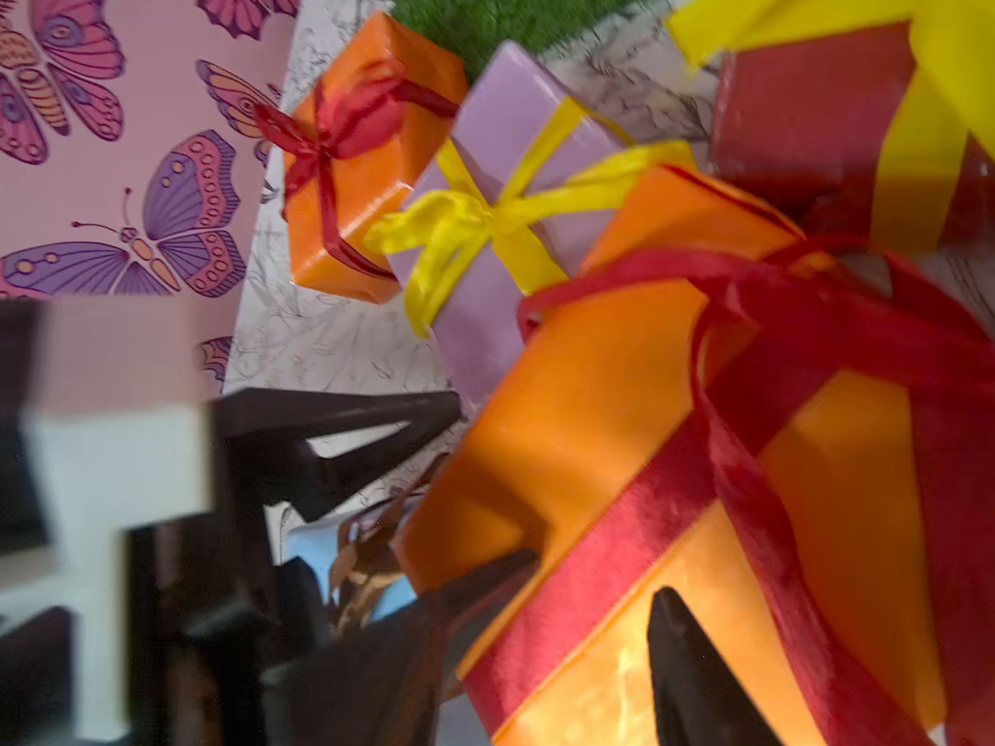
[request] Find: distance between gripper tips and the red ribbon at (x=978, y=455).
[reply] 97 mm
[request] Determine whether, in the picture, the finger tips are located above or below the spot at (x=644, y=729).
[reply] above
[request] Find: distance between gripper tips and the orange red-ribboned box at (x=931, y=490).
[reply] 88 mm
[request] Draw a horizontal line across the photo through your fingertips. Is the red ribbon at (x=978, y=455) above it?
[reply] yes
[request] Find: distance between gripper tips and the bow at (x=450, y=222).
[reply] 180 mm
